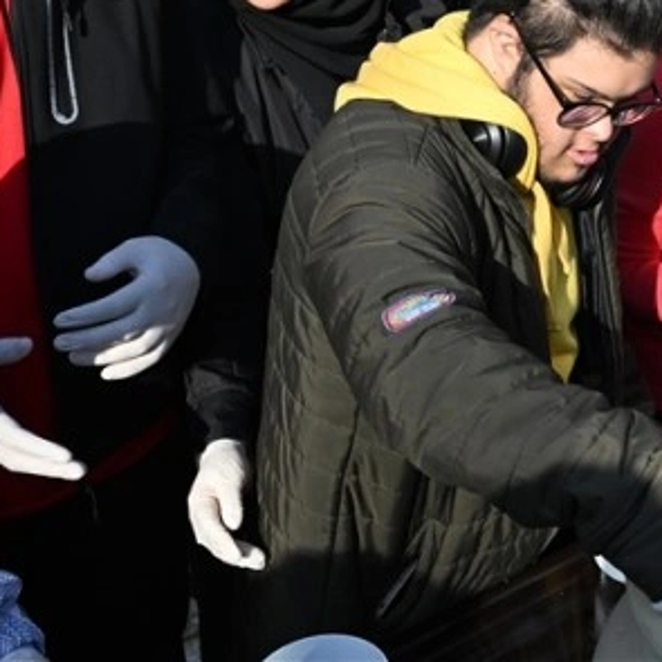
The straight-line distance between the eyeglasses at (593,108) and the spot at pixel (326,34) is 2 feet.
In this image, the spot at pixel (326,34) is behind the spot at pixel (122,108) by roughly 1 foot.
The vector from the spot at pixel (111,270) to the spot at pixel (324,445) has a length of 1 foot.
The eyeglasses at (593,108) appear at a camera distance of 6 feet.
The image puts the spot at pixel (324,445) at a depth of 6 feet.
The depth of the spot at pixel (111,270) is 7 feet.
